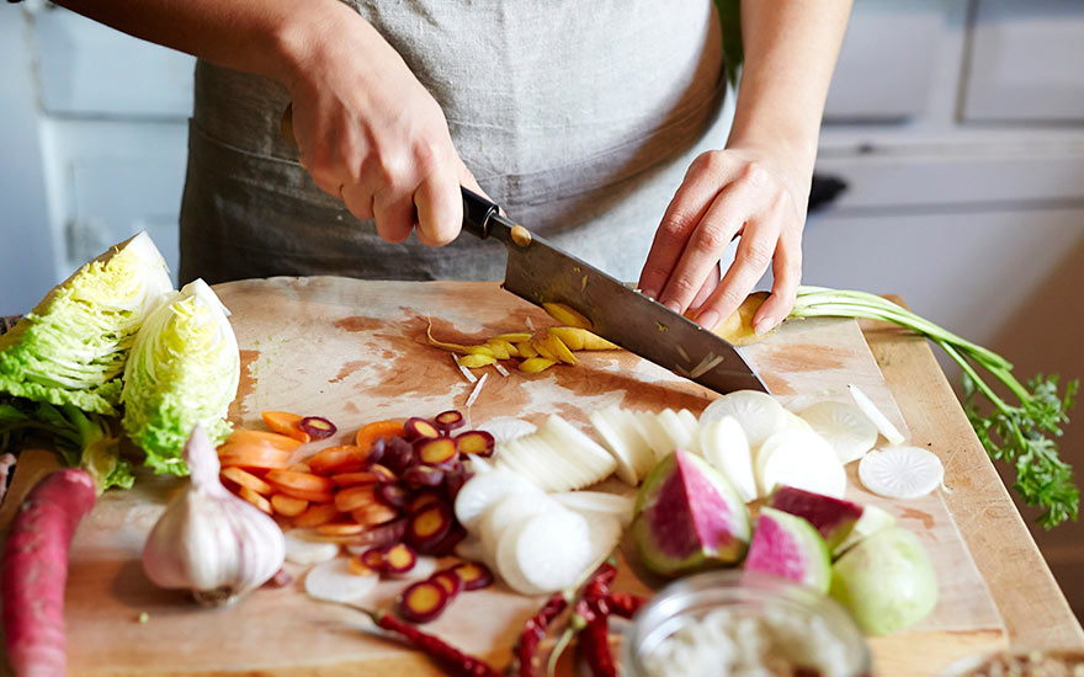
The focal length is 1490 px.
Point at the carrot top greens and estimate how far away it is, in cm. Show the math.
Position in the image: (994, 420)
Edge pixels: (800, 287), (1078, 491)
Apparent span = √((1078 - 800)² + (491 - 287)²) = 345 px
True span ≈ 24.0 cm
Depth = focal length · true span / apparent span = 1490 · 24.0 / 345 = 103.7 cm
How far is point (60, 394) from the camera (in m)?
0.881
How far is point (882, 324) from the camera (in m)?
1.075
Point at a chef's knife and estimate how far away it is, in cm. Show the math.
Position in the image: (609, 304)
Edge pixels: (463, 216), (766, 390)
Apparent span = √((766 - 463)² + (390 - 216)²) = 349 px
True span ≈ 22.6 cm
Depth = focal length · true span / apparent span = 1490 · 22.6 / 349 = 96.5 cm
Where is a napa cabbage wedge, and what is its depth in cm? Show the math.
Position in the image: (180, 376)
Edge pixels: (155, 472), (202, 282)
Apparent span = √((202 - 155)² + (472 - 282)²) = 196 px
True span ≈ 11.6 cm
Depth = focal length · true span / apparent span = 1490 · 11.6 / 196 = 88.2 cm
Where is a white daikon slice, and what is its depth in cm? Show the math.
Position in the image: (800, 464)
Edge pixels: (758, 453), (845, 475)
Apparent span = √((845 - 758)² + (475 - 453)²) = 90 px
True span ≈ 5.1 cm
Depth = focal length · true span / apparent span = 1490 · 5.1 / 90 = 84.4 cm
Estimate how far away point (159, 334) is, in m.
0.892
